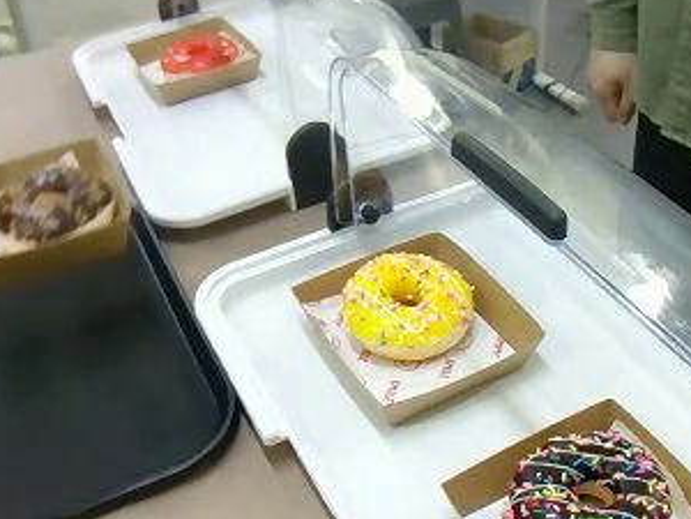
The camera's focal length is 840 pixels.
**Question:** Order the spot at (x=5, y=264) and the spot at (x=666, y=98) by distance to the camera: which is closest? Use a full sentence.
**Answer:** In the depth comparison of the spot at (x=5, y=264) and the spot at (x=666, y=98), the closer one is the spot at (x=5, y=264).

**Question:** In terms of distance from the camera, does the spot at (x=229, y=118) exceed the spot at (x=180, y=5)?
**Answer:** no

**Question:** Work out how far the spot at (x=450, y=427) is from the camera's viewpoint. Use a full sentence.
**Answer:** The spot at (x=450, y=427) lies at roughly 51.9 centimetres from the camera.

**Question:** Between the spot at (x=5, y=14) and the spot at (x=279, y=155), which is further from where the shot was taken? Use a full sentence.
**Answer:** Comparing how far the spot at (x=279, y=155) and the spot at (x=5, y=14) are from the camera, the farther is the spot at (x=5, y=14).

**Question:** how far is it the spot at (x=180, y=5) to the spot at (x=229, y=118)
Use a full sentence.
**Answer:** A string stretched from the spot at (x=180, y=5) to the spot at (x=229, y=118) would measure 32.9 centimetres.

